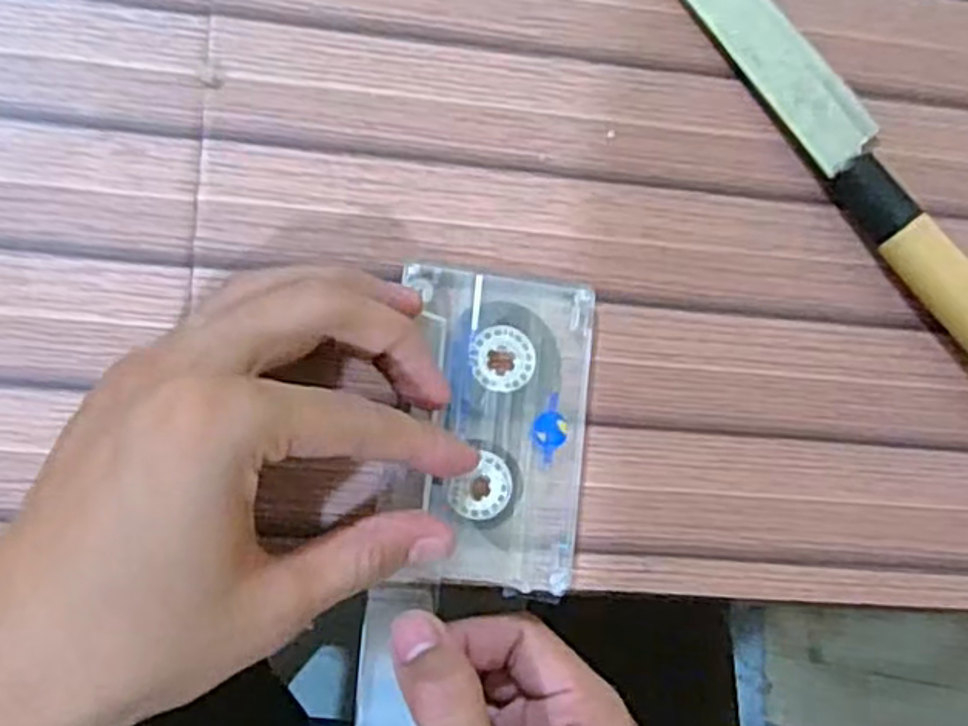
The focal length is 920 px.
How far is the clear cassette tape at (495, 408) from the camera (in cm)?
29.8
